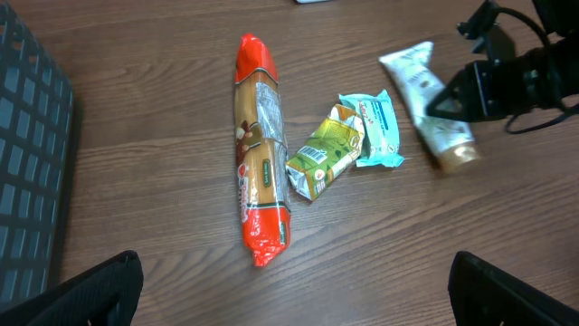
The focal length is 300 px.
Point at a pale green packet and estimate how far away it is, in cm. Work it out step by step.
Location: (373, 107)
Endpoints: (364, 94), (381, 164)
Size in the image = sqrt((381 - 364)**2 + (164 - 94)**2) = 72 px
True size ~ 10.6 cm
Distance = focal length * true size / size in the image = 300 * 10.6 / 72 = 44.2 cm
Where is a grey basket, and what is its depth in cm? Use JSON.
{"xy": [39, 117], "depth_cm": 30.1}
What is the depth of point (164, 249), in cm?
36.4
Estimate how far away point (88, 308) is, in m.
0.07
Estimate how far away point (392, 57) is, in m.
0.47
